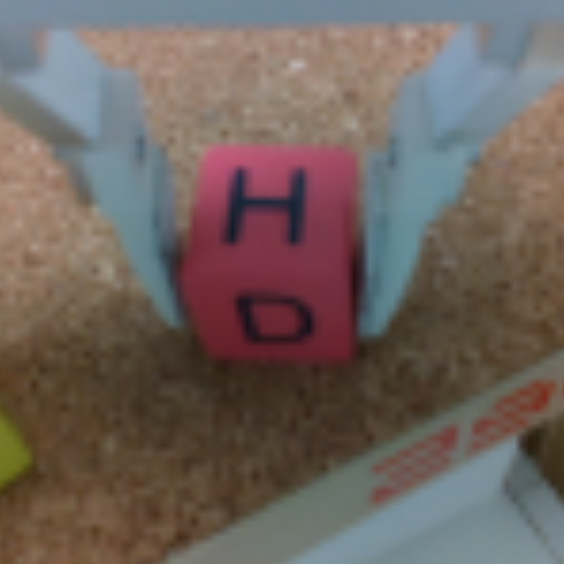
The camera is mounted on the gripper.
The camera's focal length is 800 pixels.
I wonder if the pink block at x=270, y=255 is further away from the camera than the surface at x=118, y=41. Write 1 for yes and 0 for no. 0
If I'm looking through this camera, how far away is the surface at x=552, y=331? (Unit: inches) approx. 7.3 inches
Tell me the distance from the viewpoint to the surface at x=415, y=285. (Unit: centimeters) approx. 19.7 centimeters
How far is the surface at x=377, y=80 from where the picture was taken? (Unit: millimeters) approx. 241 millimeters
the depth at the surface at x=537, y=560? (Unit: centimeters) approx. 26.4 centimeters
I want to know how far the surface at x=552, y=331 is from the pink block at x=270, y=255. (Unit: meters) approx. 0.070 meters
